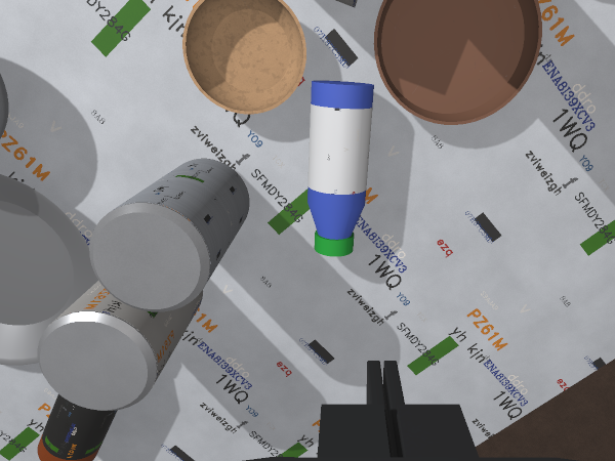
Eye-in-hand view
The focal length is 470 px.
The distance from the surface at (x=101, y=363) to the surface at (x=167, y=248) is 0.10 m.
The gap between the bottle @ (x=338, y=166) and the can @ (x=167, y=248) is 0.05 m.
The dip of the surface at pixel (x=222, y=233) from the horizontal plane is 90 deg.
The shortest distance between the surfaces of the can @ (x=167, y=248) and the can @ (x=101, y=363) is 0.02 m.
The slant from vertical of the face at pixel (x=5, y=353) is 60 deg.
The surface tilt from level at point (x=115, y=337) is 0 deg.
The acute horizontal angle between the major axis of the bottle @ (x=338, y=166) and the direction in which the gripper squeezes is 87 deg.
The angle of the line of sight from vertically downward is 21 deg.
